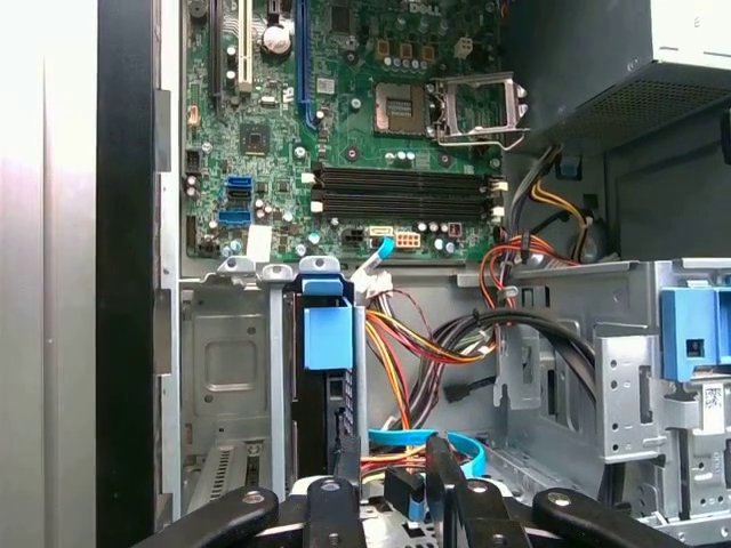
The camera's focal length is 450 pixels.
| distance between the disk at 326,400 and the spot at pixel 260,260 (centimetres) | 10 |
| distance between the spot at pixel 449,515 and the spot at pixel 649,435 (centimetres) | 16 |
| distance between the spot at pixel 171,130 and the spot at pixel 656,291 (centimetres) | 23 |
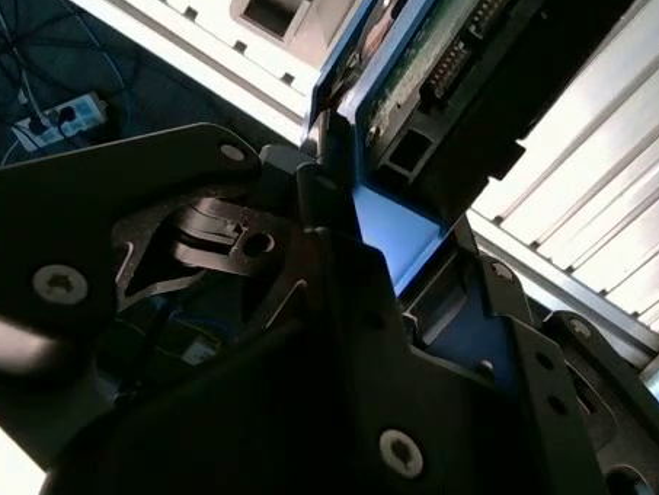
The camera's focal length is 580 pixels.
| distance between the spot at pixel 607,294 and the blue rail at 399,233 (centimetres) | 43 |
| distance between the spot at pixel 25,139 and the spot at pixel 408,307 (centimetres) | 144 |
| distance between the spot at pixel 549,172 and the spot at pixel 236,408 (centimetres) | 41 |
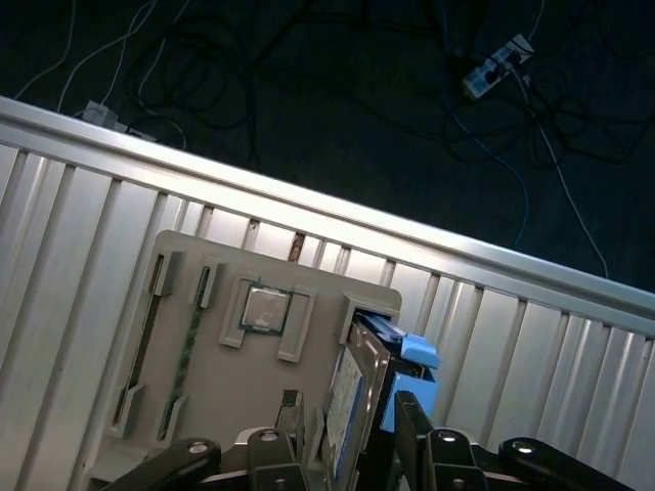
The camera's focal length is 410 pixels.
| distance between the grey holder at 205,348 and the spot at pixel 79,36 (centimetres) | 127 |
| distance between the spot at pixel 533,207 and the spot at pixel 264,230 (centimetres) | 109 |
| distance between the spot at pixel 408,135 and the spot at pixel 636,44 (centimetres) | 74 |
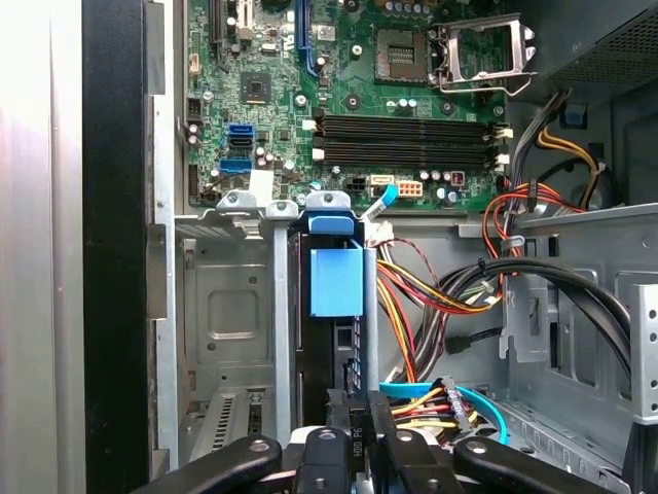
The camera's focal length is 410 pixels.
| distance between the disk at 336,276 and the spot at pixel 163,231 (centimetres) | 6 |
| distance between the spot at pixel 360,129 and the spot at pixel 172,218 (centimetres) | 19 |
| distance between the spot at pixel 507,398 and the spot at pixel 580,403 (centimetres) | 8 |
